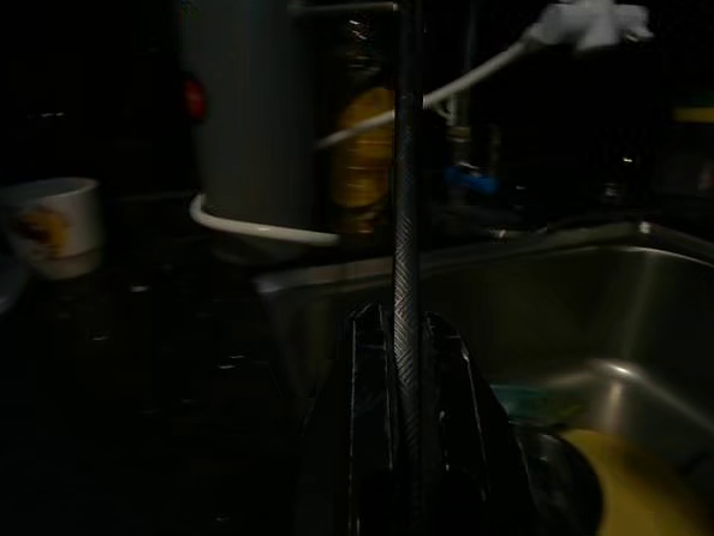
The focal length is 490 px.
The estimated depth of pixel (105,299) from the camera is 41.5 cm.
The actual distance between pixel (305,40) and pixel (105,299) is close to 27.9 cm.
Weighing pixel (305,40) against pixel (414,81) for camera distance, the nearer is pixel (414,81).
Seen from the camera, pixel (575,426) lies at a depth of 50.7 cm.
A string stretched from pixel (575,426) to pixel (414,81) would measure 49.3 cm.
The estimated distance from pixel (250,410) to pixel (511,58) is 34.7 cm.
In this photo, of pixel (372,375) and pixel (511,58), the one closer to the camera is pixel (372,375).
From where the picture was taken, pixel (250,410) is about 28.2 cm away.
